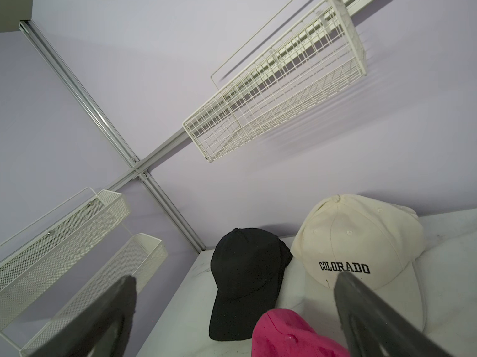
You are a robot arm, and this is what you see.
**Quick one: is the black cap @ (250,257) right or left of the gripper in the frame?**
right

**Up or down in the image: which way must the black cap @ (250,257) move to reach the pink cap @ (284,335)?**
down

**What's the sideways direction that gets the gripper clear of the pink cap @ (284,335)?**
left

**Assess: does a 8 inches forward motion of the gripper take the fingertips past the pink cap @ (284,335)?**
Yes

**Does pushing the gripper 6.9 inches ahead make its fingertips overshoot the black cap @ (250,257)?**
No

